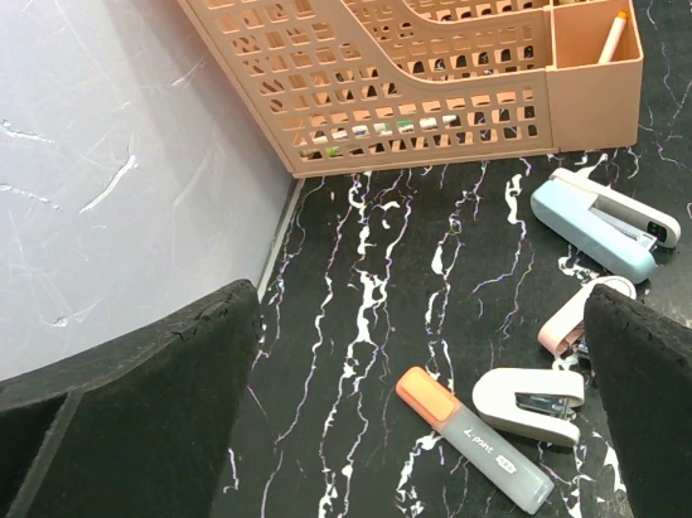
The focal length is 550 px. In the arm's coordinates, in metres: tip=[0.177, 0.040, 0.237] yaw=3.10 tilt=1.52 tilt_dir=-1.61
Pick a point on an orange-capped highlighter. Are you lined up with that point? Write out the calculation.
Orange-capped highlighter: at (507, 468)
Where the gripper would land if it went straight down: (508, 470)
Offset right in the picture ~ 0.000 m
Offset up in the picture ~ 0.001 m
Picture right, in the arm's axes = (cos(yaw), sin(yaw)) = (cos(3.10), sin(3.10)) = (-0.999, 0.042)
Picture up, in the arm's axes = (-sin(yaw), cos(yaw)) = (-0.042, -0.999)
Move = offset right * picture right + offset up * picture up = 0.000 * (-0.999, 0.042) + 0.001 * (-0.042, -0.999) = (0.000, -0.001) m
New position = tip + move = (0.177, 0.040) + (0.000, -0.001) = (0.177, 0.039) m
Length of the move = sqrt(0.000**2 + (-0.001)**2) = 0.001 m
Lined up (within 0.02 m)? 0.001 < 0.02, so yes
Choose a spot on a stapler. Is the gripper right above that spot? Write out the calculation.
Stapler: at (526, 398)
Where the gripper would land if it went straight down: (508, 470)
Offset right in the picture ~ 0.015 m
Offset up in the picture ~ 0.039 m
Picture right, in the arm's axes = (cos(yaw), sin(yaw)) = (cos(3.10), sin(3.10)) = (-0.999, 0.042)
Picture up, in the arm's axes = (-sin(yaw), cos(yaw)) = (-0.042, -0.999)
Move = offset right * picture right + offset up * picture up = 0.015 * (-0.999, 0.042) + 0.039 * (-0.042, -0.999) = (-0.017, -0.038) m
New position = tip + move = (0.177, 0.040) + (-0.017, -0.038) = (0.160, 0.002) m
Length of the move = sqrt((-0.017)**2 + (-0.038)**2) = 0.042 m
Lined up (within 0.02 m)? 0.042 >= 0.02, so no
